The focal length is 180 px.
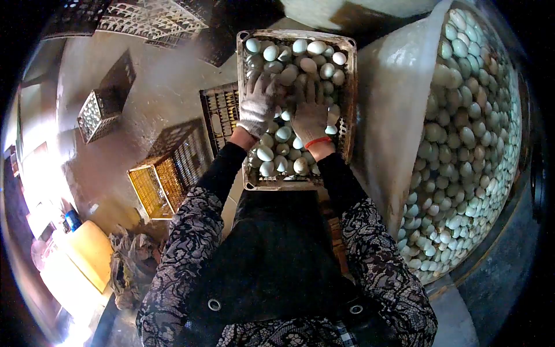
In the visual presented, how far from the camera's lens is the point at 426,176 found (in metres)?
0.300

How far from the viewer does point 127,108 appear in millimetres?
966

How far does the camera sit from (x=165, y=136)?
1094 millimetres

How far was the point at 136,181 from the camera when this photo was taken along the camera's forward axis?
1.057m

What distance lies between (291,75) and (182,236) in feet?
1.450

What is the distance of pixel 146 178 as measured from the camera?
1.162m

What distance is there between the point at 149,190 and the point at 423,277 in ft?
5.878

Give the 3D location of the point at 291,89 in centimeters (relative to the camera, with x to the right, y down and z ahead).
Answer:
(4.5, -22.9, 41.7)

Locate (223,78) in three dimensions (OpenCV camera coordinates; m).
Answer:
(-0.312, -0.613, 0.929)

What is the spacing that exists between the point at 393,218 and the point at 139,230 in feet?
7.605

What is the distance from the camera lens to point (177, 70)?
912 millimetres

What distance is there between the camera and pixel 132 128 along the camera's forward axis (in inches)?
41.10

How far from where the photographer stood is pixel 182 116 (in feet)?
3.471

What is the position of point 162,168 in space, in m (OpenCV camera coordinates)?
(-0.788, -0.066, 1.071)

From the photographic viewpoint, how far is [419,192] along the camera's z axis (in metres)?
0.322

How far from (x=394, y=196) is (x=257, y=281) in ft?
1.312
